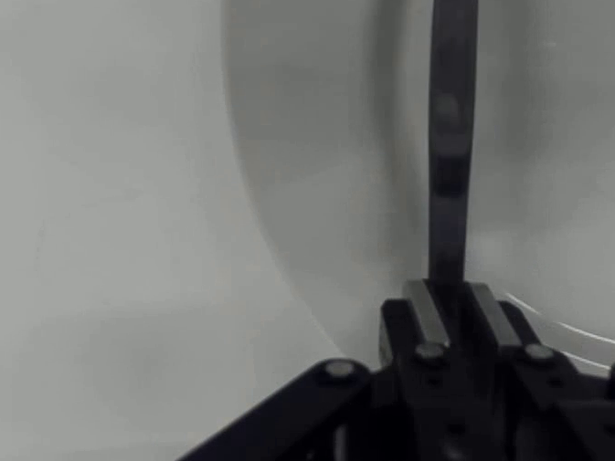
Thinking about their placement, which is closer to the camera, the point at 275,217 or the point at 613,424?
the point at 613,424

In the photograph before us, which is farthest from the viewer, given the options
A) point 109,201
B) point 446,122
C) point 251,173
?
point 109,201

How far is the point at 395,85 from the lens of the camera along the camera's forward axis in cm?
18.3

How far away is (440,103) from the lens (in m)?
0.159

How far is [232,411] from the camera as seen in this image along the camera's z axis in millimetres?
228

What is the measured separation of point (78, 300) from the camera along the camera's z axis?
0.766 feet

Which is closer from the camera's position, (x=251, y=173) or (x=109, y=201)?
(x=251, y=173)

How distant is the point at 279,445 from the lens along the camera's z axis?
97 mm

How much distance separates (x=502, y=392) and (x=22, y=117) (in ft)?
0.605

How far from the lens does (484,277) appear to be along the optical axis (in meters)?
0.190

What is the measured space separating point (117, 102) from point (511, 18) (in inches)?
5.02

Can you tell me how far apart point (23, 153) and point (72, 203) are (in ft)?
0.081

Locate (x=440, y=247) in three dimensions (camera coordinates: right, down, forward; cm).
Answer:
(3.7, 0.5, 17.0)

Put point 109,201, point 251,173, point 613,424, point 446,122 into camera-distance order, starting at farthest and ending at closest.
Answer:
point 109,201 → point 251,173 → point 446,122 → point 613,424

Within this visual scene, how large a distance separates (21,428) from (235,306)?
110mm

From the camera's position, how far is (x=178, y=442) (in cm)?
23.6

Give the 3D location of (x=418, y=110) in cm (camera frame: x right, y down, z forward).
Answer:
(3.3, -3.5, 18.5)

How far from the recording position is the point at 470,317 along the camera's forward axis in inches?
5.89

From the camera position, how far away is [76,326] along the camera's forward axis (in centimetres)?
23.6

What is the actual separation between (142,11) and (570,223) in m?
0.148

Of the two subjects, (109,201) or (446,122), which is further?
(109,201)

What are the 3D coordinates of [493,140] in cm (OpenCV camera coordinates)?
(5.4, -2.6, 18.2)

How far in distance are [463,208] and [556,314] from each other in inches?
2.01
